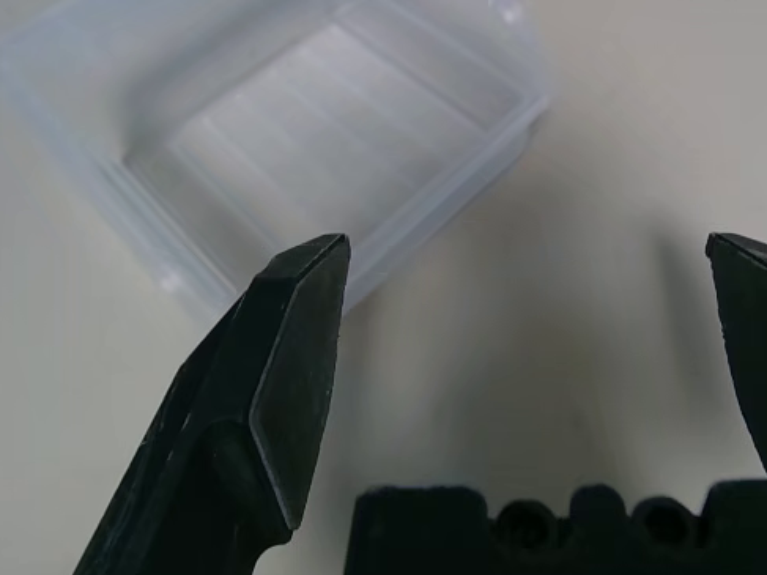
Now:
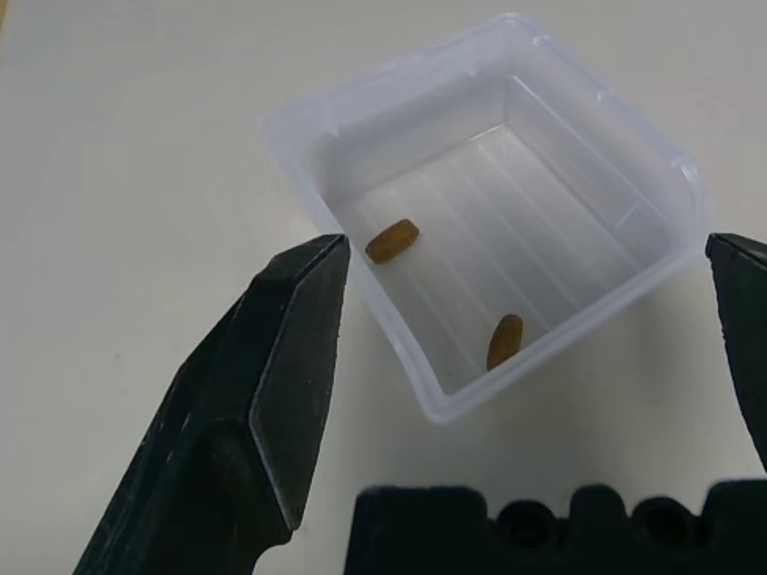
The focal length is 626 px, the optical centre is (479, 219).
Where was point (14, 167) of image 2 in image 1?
out of view
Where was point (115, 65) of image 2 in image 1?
out of view
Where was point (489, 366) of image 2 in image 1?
hidden
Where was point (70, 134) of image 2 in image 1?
out of view
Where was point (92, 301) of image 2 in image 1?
out of view
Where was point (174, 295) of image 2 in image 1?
out of view
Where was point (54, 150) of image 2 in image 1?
out of view
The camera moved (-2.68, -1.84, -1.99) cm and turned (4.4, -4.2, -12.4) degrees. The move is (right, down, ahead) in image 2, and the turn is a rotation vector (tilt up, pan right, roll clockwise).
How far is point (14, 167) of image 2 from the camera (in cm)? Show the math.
In image 1: out of view, so can't triangulate
Depth ≈ 21.6 cm
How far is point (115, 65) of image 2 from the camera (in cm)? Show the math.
In image 1: out of view, so can't triangulate
Depth ≈ 24.7 cm
